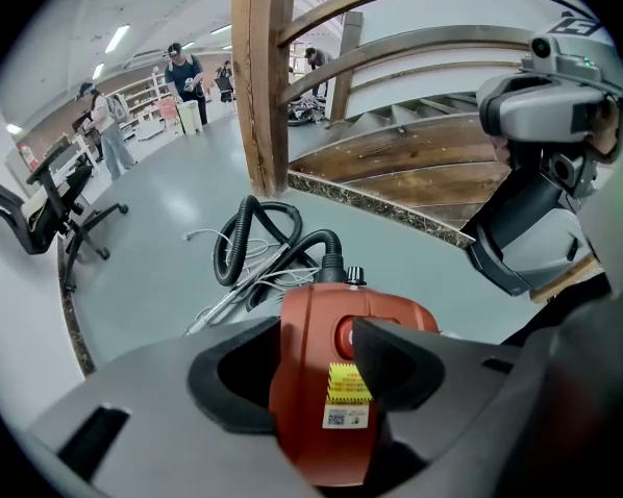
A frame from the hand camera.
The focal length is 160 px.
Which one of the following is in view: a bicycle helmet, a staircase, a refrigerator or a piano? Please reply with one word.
Staircase
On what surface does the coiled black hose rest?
The coiled black hose rests on the floor.
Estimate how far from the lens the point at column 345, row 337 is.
Around 0.119 metres.
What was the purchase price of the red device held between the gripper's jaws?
The photo does not reveal what the device cost.
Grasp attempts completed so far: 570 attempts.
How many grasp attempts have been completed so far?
570 attempts
